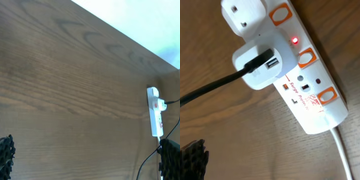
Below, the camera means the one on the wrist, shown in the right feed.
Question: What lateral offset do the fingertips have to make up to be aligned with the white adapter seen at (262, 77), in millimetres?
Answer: left 18 millimetres

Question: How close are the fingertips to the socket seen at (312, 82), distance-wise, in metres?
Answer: approximately 0.114 metres

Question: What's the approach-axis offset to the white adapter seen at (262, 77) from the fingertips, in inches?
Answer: approximately 3.5 inches

